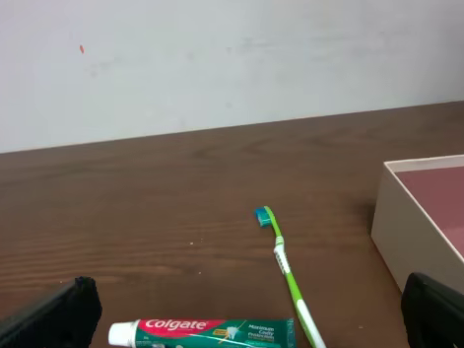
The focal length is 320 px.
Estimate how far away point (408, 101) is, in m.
0.634
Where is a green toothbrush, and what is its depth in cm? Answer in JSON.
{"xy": [265, 216], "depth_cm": 37.5}
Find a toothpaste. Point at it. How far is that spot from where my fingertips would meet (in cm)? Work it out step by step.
Where the fingertips would meet: at (239, 291), depth: about 9.5 cm
Toothpaste: at (238, 335), depth: about 24.3 cm
Ahead = object depth - fingertip depth = 24.3 - 9.5 = 14.8 cm
Right of the fingertips: about -0.2 cm
Down from the fingertips: about 8.7 cm
Straight-line distance = sqrt(ahead^2 + right^2 + down^2) = sqrt(14.8^2 + (-0.2)^2 + 8.7^2) = 17.2 cm
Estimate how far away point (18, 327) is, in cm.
6.4
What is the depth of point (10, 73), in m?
0.538
